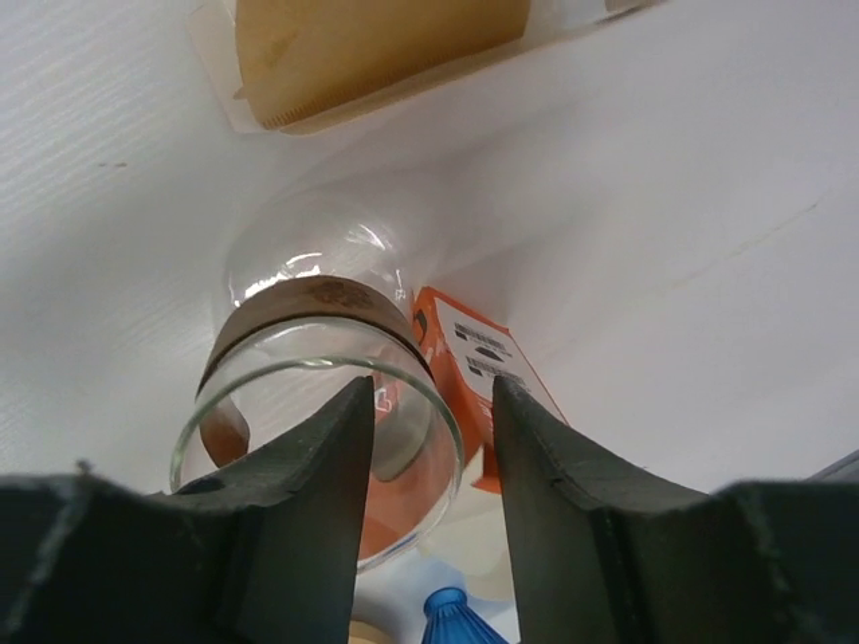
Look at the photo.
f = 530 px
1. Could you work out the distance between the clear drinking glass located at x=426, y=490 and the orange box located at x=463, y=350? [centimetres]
6.8
